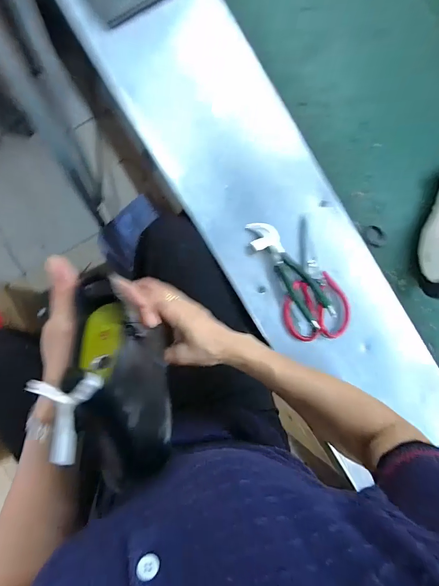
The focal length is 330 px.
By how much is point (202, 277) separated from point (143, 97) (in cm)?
29.9

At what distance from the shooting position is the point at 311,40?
582 millimetres

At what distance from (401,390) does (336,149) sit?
0.438 meters

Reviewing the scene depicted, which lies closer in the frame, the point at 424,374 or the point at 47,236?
the point at 424,374

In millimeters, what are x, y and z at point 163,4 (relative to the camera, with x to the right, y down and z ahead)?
(-93, -470, 539)

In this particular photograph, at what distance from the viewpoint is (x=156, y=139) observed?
0.523 meters

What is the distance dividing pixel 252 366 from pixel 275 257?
0.206m

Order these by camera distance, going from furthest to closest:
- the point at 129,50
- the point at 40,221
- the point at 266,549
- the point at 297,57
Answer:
the point at 40,221 → the point at 297,57 → the point at 129,50 → the point at 266,549

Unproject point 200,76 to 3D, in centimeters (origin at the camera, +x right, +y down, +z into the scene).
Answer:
(-3.1, -34.9, 53.5)

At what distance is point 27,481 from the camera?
0.969 feet

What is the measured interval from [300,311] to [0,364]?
0.480 meters

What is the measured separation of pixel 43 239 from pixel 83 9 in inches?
34.45

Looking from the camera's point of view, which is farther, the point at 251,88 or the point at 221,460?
the point at 251,88

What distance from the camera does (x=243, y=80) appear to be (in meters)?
0.541

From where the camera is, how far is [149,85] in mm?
524

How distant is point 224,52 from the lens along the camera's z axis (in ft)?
1.777

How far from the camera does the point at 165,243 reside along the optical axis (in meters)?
0.522

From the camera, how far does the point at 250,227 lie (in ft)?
1.783

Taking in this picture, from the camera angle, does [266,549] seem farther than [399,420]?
No

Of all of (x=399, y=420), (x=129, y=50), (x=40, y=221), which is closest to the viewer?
(x=399, y=420)

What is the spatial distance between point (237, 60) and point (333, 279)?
38.6 cm

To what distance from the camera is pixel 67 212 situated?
4.020 feet

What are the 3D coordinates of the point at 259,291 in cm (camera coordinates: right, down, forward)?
(6.4, -0.3, 53.5)
